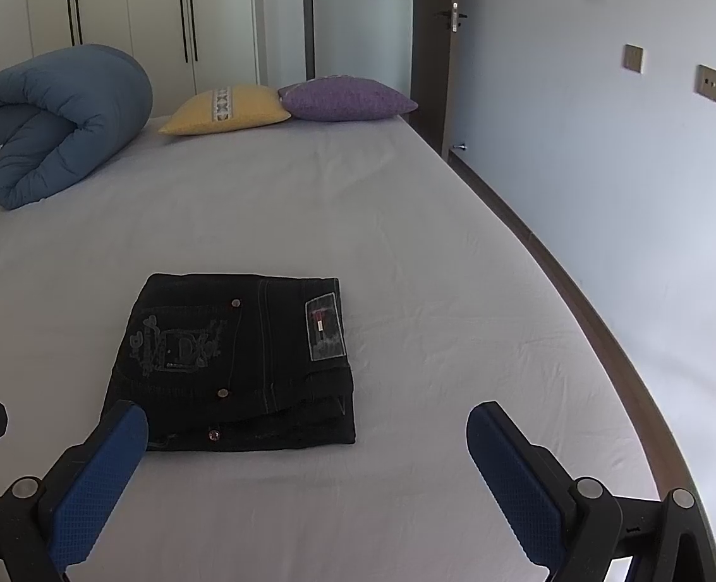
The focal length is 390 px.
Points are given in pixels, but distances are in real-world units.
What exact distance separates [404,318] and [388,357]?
64 mm

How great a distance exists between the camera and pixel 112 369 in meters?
0.353

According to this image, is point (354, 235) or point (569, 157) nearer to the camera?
point (354, 235)

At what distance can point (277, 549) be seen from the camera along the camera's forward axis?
235 mm

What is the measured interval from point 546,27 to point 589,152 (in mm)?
607

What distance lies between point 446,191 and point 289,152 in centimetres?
39.9

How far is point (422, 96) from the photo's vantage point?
2.469 m

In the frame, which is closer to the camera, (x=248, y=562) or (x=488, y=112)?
(x=248, y=562)

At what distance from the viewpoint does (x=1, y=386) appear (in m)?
0.303

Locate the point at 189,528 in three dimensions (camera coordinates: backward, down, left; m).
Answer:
(-0.236, 0.181, 0.123)

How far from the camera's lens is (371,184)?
29.23 inches

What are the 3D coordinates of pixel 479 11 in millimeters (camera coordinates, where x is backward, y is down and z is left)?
(-1705, -1551, -726)

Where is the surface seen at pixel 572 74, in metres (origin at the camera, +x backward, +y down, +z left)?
(-1.243, -0.874, -0.902)

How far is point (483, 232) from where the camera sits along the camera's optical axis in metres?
0.611

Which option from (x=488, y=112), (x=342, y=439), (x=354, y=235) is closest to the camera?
(x=342, y=439)

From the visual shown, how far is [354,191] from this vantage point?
27.83 inches

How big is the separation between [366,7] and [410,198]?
3013 millimetres

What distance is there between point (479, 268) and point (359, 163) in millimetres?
423

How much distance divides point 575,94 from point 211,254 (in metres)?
1.524

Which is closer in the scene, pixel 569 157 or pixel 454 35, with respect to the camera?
pixel 569 157

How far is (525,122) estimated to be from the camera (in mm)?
1637

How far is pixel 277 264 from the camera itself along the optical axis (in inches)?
20.45

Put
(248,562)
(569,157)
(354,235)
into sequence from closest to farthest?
(248,562), (354,235), (569,157)
